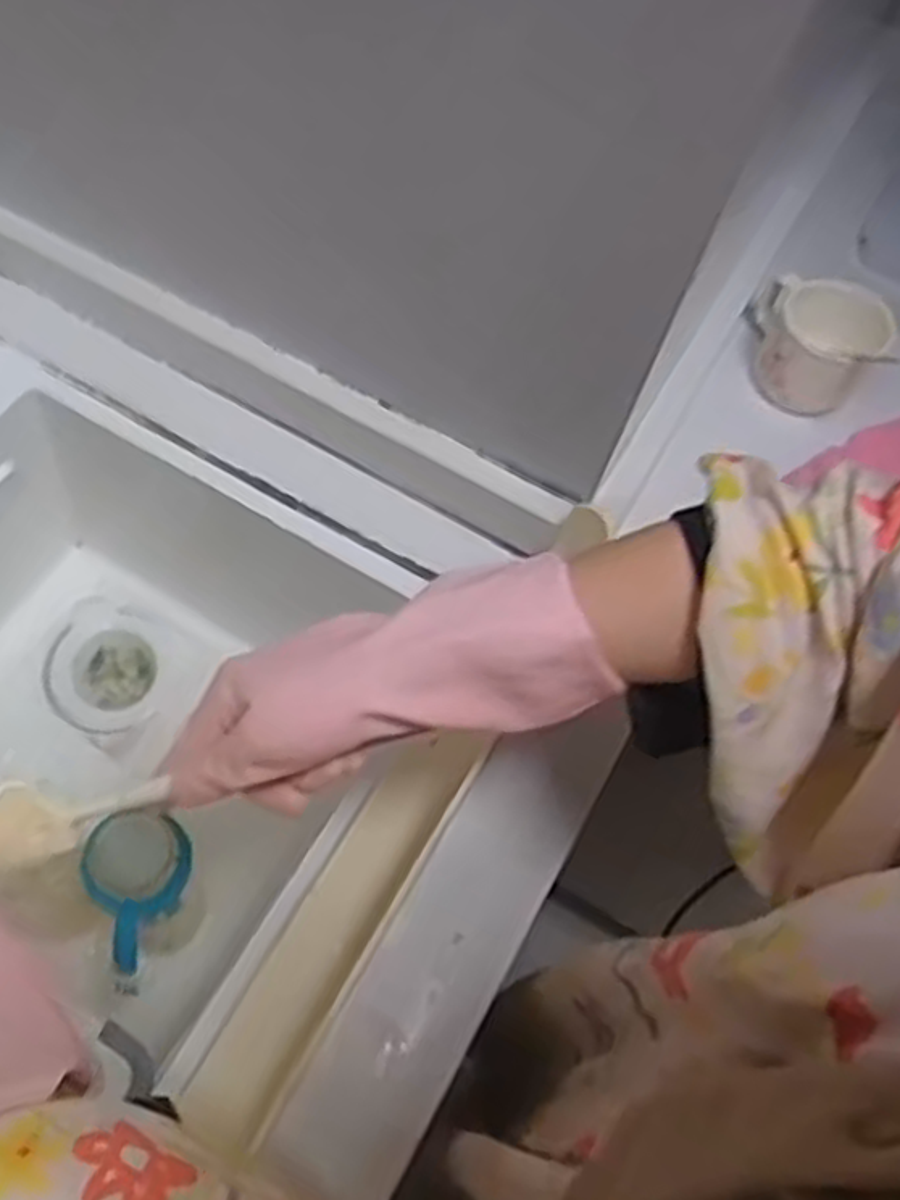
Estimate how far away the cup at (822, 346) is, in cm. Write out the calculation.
Edges: (751, 345), (894, 345)
True size ≈ 10.0 cm
Apparent size = 894 − 751 = 143 px
Focal length ≈ 1040 px
Depth = focal length × true size ÷ apparent size = 1040 × 10.0 ÷ 143 = 72.7 cm
